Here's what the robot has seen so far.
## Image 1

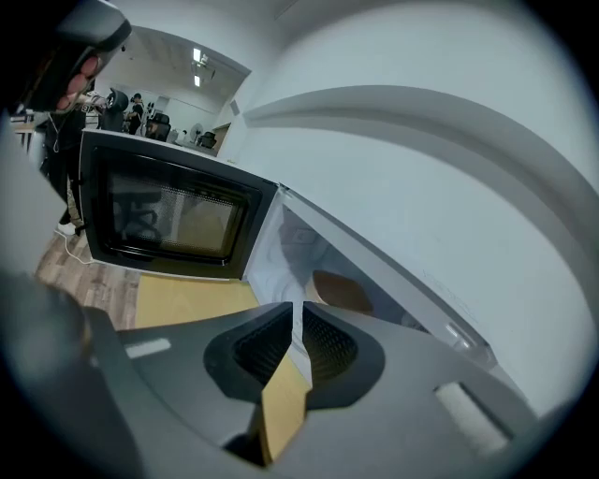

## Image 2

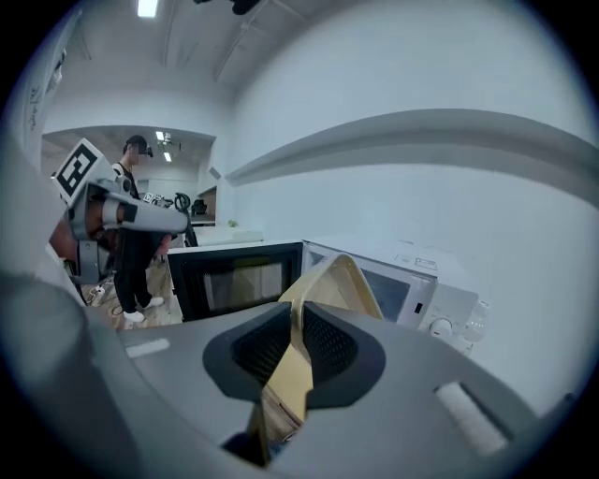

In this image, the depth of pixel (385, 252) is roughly 35.0cm.
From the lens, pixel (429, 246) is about 46.6cm away.
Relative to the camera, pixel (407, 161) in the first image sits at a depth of 41.8cm.
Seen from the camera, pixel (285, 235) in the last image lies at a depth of 116.9cm.
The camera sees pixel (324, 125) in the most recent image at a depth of 61.6cm.
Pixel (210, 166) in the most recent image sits 208.4cm from the camera.
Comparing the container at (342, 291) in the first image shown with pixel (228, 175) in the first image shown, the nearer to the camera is pixel (228, 175) in the first image shown.
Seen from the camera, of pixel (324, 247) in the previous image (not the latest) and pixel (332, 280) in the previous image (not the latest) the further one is pixel (324, 247) in the previous image (not the latest).
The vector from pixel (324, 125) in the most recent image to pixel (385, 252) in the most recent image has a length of 67.8cm.
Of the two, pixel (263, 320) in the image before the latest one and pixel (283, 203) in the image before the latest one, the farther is pixel (283, 203) in the image before the latest one.
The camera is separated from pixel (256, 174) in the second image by 151.1cm.
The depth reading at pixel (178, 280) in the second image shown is 25.4cm.
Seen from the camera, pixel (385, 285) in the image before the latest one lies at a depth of 12.8cm.
